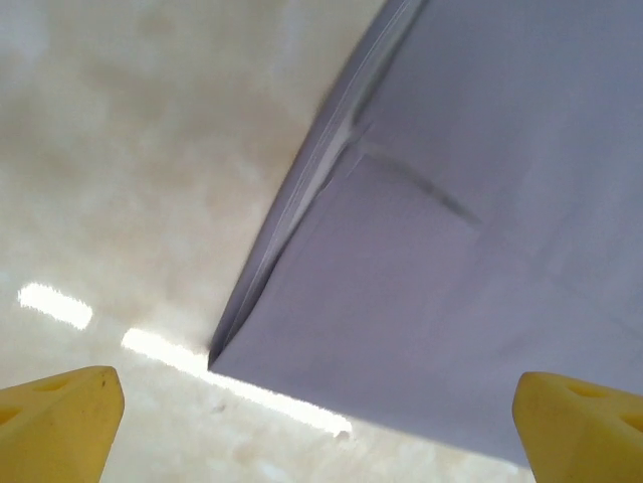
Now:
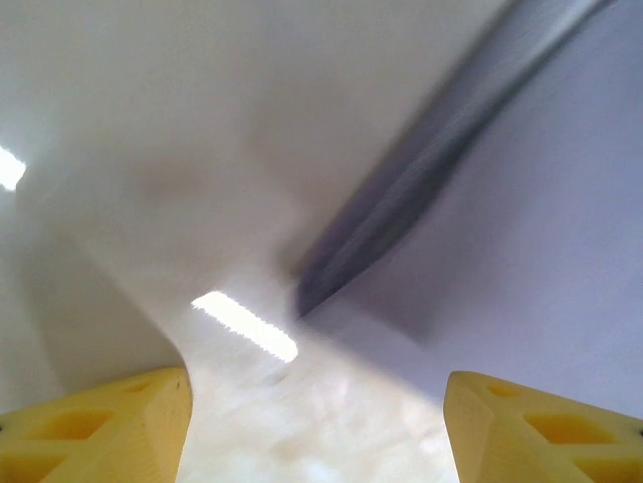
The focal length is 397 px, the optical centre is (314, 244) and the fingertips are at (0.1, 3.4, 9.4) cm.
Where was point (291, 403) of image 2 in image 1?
[237, 423]
